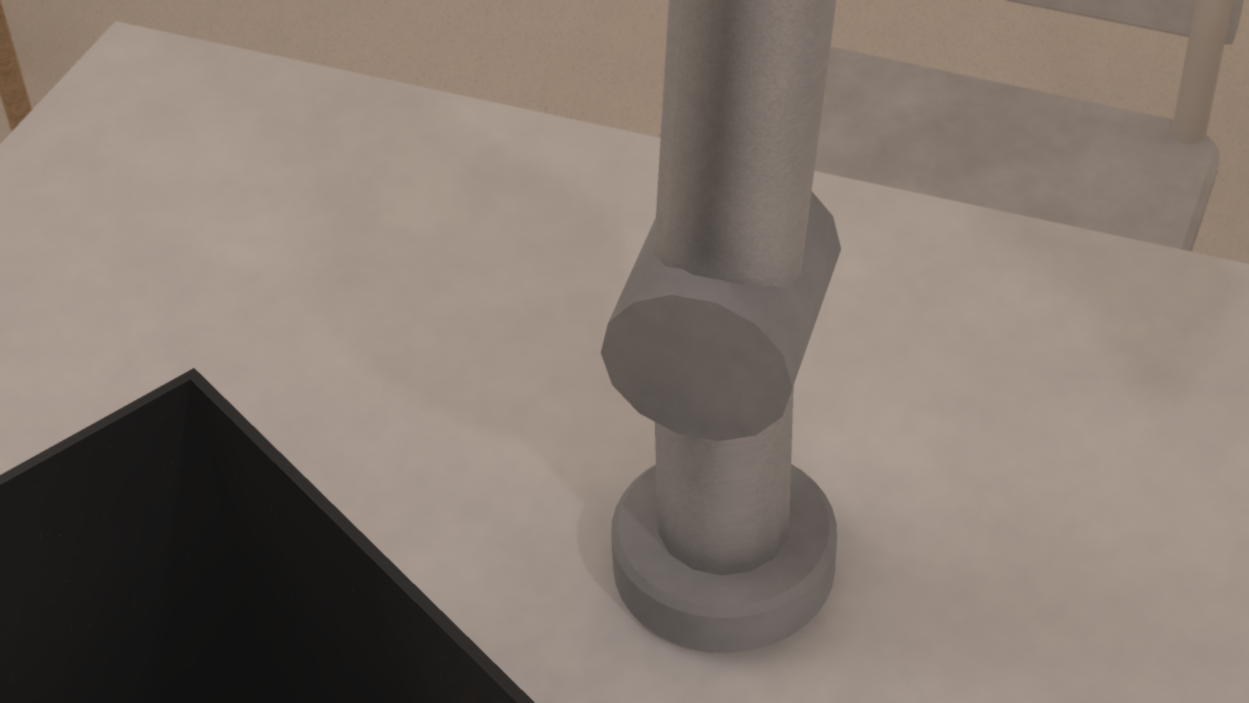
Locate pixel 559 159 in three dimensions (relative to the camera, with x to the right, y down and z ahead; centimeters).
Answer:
(-4.1, -12.1, 133.2)

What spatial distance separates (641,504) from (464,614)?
106mm

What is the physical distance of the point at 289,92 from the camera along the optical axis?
4.568ft

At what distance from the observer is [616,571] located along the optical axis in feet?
3.496

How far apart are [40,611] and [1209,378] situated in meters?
0.646

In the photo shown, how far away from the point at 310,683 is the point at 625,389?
7.84 inches

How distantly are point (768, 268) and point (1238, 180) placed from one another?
1626 millimetres

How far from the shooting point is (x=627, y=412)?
3.840 feet

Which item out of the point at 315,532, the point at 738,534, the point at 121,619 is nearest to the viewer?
the point at 315,532

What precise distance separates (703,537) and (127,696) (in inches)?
11.06

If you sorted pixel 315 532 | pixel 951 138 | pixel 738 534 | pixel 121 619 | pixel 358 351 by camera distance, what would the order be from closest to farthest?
pixel 315 532
pixel 121 619
pixel 738 534
pixel 358 351
pixel 951 138

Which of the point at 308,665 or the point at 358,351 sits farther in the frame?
the point at 358,351

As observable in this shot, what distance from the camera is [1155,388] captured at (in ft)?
3.839

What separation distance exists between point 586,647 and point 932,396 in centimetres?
25.5

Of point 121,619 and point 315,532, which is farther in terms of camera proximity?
point 121,619

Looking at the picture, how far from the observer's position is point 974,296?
4.031 ft

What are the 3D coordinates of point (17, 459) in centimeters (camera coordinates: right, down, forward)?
(-33.5, 5.9, 116.0)

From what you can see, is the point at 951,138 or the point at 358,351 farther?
the point at 951,138

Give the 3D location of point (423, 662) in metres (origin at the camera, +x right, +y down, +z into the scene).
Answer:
(-0.079, 0.121, 0.820)

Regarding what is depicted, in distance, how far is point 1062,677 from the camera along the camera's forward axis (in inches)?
40.59

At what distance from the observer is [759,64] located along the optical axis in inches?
32.26

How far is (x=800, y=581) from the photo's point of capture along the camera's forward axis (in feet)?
3.394

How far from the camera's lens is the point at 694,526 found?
1.019 metres
